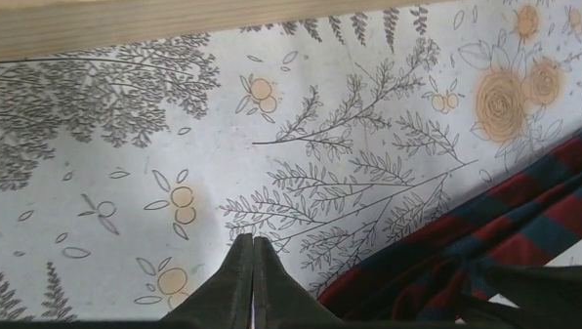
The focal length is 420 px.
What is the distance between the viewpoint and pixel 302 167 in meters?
0.20

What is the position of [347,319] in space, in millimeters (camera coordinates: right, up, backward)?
(28, -78, -208)

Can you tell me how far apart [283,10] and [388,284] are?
0.459 feet

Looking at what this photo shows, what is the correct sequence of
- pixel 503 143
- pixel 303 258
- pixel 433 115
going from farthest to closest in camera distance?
pixel 503 143 → pixel 433 115 → pixel 303 258

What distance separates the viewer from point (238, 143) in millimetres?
190

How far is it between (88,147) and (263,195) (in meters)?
0.08

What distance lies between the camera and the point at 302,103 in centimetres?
20.4

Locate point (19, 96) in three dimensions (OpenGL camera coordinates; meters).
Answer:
(-0.103, 0.026, -0.153)

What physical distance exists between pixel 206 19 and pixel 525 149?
0.696ft

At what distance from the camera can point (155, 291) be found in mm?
173

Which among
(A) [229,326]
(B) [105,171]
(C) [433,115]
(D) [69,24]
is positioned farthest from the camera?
(C) [433,115]

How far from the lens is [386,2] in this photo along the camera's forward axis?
21.2 centimetres

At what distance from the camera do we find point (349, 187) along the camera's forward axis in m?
0.21

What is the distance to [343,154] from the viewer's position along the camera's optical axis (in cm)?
21.4

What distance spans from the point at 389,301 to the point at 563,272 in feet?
0.26

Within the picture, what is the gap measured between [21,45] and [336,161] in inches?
5.56

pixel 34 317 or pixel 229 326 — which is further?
pixel 34 317

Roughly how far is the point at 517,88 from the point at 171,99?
0.21 m

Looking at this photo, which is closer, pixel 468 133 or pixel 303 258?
pixel 303 258

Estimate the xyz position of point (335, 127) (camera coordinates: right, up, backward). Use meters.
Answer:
(0.022, 0.018, -0.212)

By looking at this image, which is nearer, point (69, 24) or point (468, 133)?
point (69, 24)

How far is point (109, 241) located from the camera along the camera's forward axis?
16.5 cm

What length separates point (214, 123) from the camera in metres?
0.19
